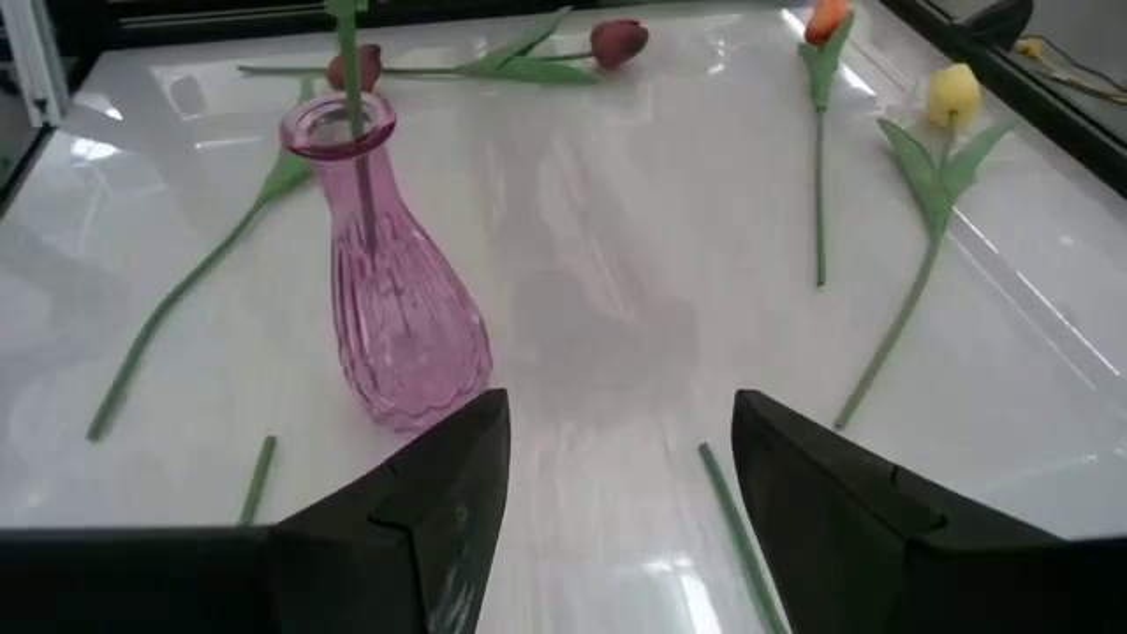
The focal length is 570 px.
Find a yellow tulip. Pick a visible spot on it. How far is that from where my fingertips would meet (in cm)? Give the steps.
Where the fingertips would meet: pixel (627, 417), depth ~ 10.9 cm
Yellow tulip: pixel (953, 88), depth ~ 41.3 cm
Ahead = object depth - fingertip depth = 41.3 - 10.9 = 30.4 cm
Right of the fingertips ~ 26.9 cm
Down from the fingertips ~ -18.8 cm
Total distance = sqrt(ahead**2 + right**2 + down**2) = sqrt(30.4**2 + 26.9**2 + (-18.8)**2) = 44.7 cm
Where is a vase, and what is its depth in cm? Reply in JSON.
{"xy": [412, 340], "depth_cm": 23.4}
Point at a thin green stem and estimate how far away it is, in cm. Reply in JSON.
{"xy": [256, 486], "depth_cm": 25.3}
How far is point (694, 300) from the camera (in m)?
0.326
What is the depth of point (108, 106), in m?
0.446
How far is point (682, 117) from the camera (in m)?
0.441
